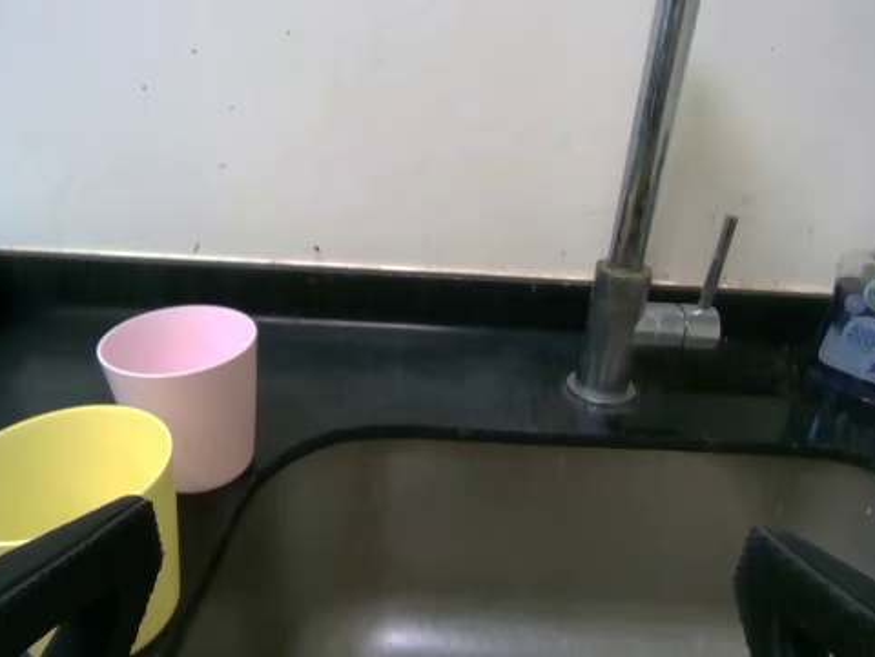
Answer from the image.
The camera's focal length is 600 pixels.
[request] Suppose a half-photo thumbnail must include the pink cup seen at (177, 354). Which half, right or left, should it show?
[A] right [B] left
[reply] [B]
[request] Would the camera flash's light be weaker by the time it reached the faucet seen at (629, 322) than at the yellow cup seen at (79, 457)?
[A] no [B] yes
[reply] [B]
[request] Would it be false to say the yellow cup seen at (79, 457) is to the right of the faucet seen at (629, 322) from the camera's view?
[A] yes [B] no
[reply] [A]
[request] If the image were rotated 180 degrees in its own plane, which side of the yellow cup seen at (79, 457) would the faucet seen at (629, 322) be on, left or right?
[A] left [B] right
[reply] [A]
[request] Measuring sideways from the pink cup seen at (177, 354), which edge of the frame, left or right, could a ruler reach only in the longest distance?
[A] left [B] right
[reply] [B]
